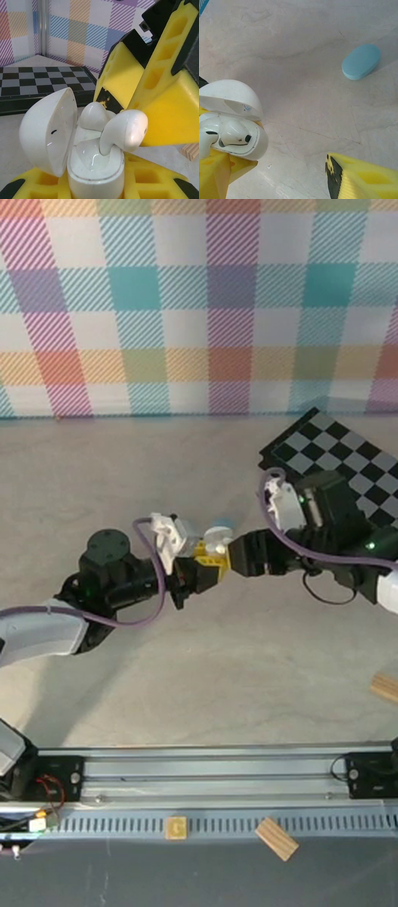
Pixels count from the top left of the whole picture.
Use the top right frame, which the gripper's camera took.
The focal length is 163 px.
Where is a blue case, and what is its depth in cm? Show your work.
Location: (361, 61)
Endpoints: (351, 51), (371, 71)
Apparent size = √((371 - 351)² + (71 - 51)²) = 28 px
Actual size ≈ 4.3 cm
Depth = focal length · actual size / apparent size = 163 · 4.3 / 28 = 25.0 cm
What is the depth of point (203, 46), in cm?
51.9
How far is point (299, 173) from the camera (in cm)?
27.2
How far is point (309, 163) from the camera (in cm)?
26.9
